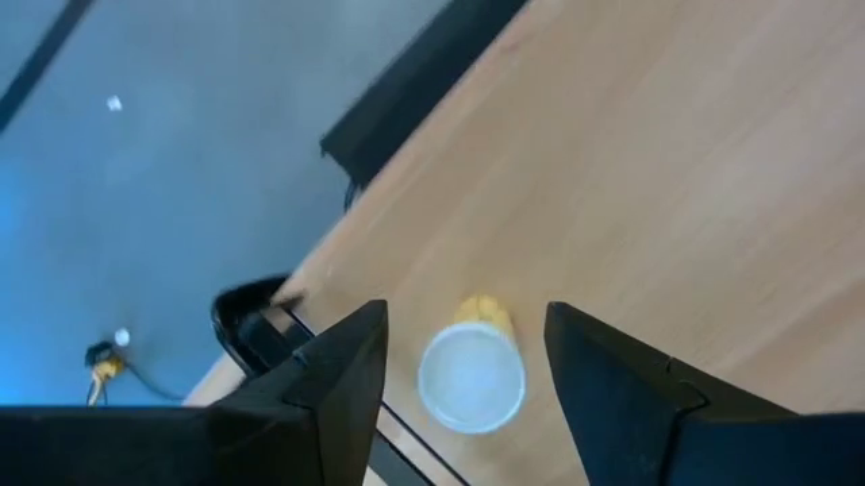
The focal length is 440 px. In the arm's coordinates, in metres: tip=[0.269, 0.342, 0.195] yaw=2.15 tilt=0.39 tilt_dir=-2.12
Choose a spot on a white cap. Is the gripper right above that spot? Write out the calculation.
White cap: pixel (472, 375)
Where the gripper would land: (475, 322)
Offset right in the image ≈ -0.002 m
Offset up in the image ≈ -0.013 m
Image right, in the arm's axes = (cos(yaw), sin(yaw)) = (cos(2.15), sin(2.15)) = (-0.547, 0.837)
Image up, in the arm's axes = (-sin(yaw), cos(yaw)) = (-0.837, -0.547)
Move = offset right * image right + offset up * image up = -0.002 * (-0.547, 0.837) + (-0.013) * (-0.837, -0.547) = (0.012, 0.005) m
Goal = tip + move = (0.269, 0.342) + (0.012, 0.005) = (0.281, 0.347) m
Distance to move = sqrt(0.012^2 + 0.005^2) = 0.013 m
Lined up (within 0.02 m)? 0.013 < 0.02, so yes
